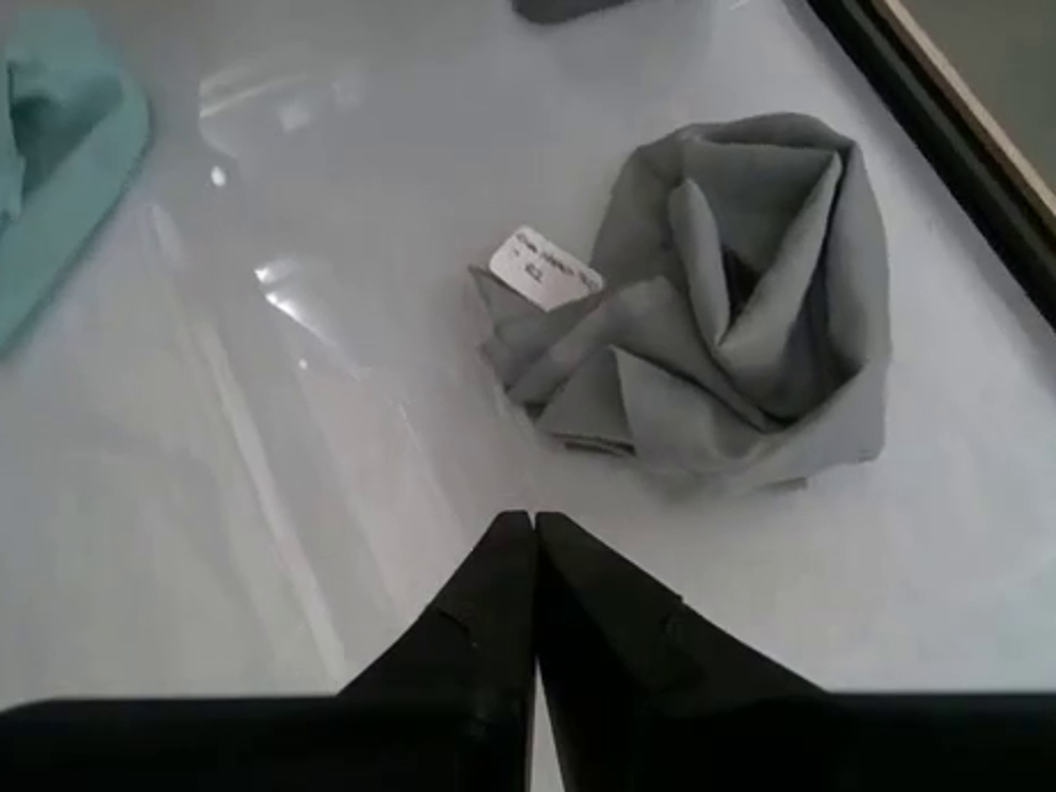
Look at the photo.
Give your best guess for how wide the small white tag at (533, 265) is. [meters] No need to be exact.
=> 0.05 m
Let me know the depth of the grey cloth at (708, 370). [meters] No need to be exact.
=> 0.30 m
